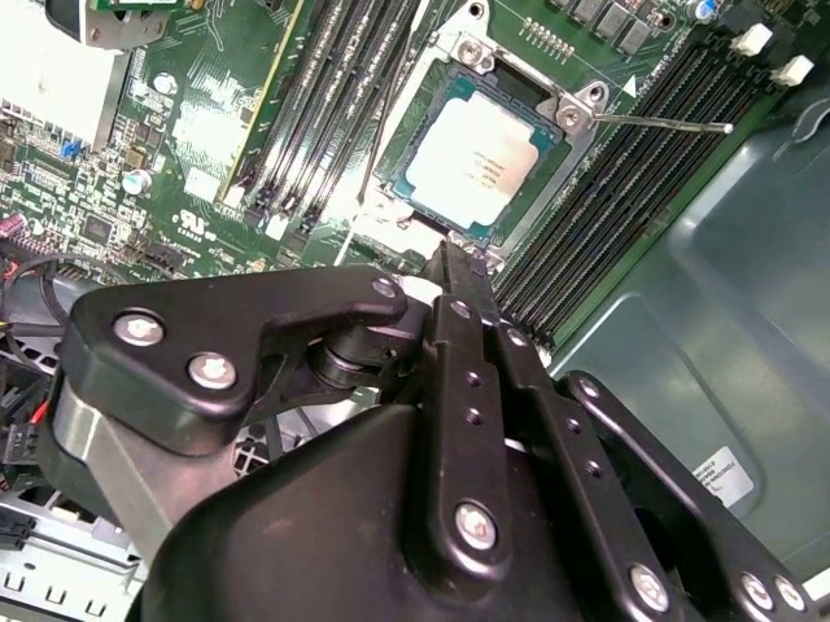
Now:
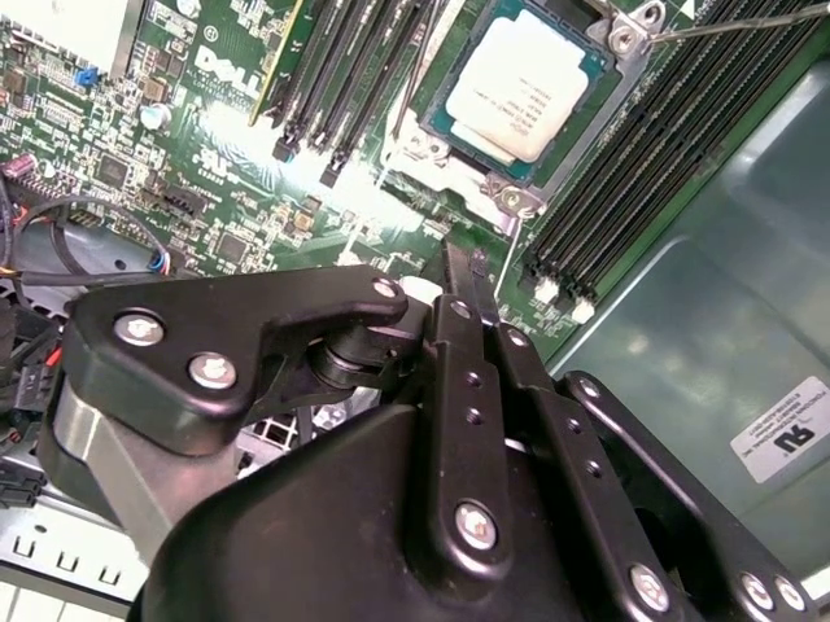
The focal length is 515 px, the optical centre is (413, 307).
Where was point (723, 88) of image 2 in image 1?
[665, 158]
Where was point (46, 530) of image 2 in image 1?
[34, 567]
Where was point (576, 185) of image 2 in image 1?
[532, 244]
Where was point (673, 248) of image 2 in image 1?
[623, 302]
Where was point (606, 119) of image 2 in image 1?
[558, 185]
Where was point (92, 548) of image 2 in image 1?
[79, 584]
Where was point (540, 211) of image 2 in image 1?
[498, 268]
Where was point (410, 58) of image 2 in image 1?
[372, 132]
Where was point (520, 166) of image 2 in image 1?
[478, 228]
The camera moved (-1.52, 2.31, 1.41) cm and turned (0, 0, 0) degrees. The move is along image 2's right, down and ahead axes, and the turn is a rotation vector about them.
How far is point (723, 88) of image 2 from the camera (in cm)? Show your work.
Match in image 1: (665, 158)
Lens distortion: small
Corrected for the turn = (665, 158) rotated by (0, 0, 0) degrees = (665, 158)
Disparity in y = 158 - 88 = 70 px
Pixels from centre = 158 - 307 = -149 px
Depth = (focal length × move down - pixels from centre × move ahead) / disparity = (515 × 2.31 - (-149) × 1.41) / 70 = (1189.65 - (-210.09)) / 70 = 1399.74 / 70 = 20.0 cm
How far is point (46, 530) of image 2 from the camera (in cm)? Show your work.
Match in image 1: (34, 567)
Lens distortion: small
Corrected for the turn = (34, 567) rotated by (0, 0, 0) degrees = (34, 567)
Disparity in y = 567 - 530 = 37 px
Pixels from centre = 567 - 307 = 260 px
Depth = (focal length × move down - pixels from centre × move ahead) / disparity = (515 × 2.31 - 260 × 1.41) / 37 = (1189.65 - 366.6) / 37 = 823.05 / 37 = 22.2 cm
